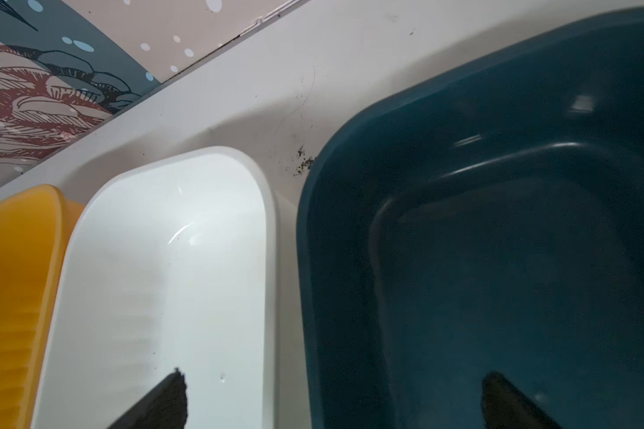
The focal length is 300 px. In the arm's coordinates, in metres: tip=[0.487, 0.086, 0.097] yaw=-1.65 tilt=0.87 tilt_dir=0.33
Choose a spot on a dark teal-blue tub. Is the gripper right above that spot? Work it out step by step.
Dark teal-blue tub: pixel (528, 217)
Spot straight below the gripper: (389, 359)
Error right in the picture ≈ 0.075 m
Error up in the picture ≈ 0.065 m
Picture right, in the arm's axes = (cos(yaw), sin(yaw)) = (cos(-1.65), sin(-1.65)) = (-0.079, -0.997)
Picture up, in the arm's axes = (-sin(yaw), cos(yaw)) = (0.997, -0.079)
Move = error right × picture right + error up × picture up = 0.075 × (-0.079, -0.997) + 0.065 × (0.997, -0.079) = (0.059, -0.080) m
New position = tip + move = (0.487, 0.086) + (0.059, -0.080) = (0.546, 0.006) m
Distance to move = √(0.059² + (-0.080)²) = 0.099 m
Lined up (within 0.02 m)? 0.099 ≥ 0.02, so no
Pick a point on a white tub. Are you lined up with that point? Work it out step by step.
White tub: pixel (166, 301)
Spot straight below the gripper: (389, 359)
Error right in the picture ≈ -0.173 m
Error up in the picture ≈ 0.032 m
Picture right, in the arm's axes = (cos(yaw), sin(yaw)) = (cos(-1.65), sin(-1.65)) = (-0.079, -0.997)
Picture up, in the arm's axes = (-sin(yaw), cos(yaw)) = (0.997, -0.079)
Move = error right × picture right + error up × picture up = -0.173 × (-0.079, -0.997) + 0.032 × (0.997, -0.079) = (0.046, 0.170) m
New position = tip + move = (0.487, 0.086) + (0.046, 0.170) = (0.533, 0.256) m
Distance to move = √(0.046² + 0.170²) = 0.176 m
Lined up (within 0.02 m)? 0.176 ≥ 0.02, so no
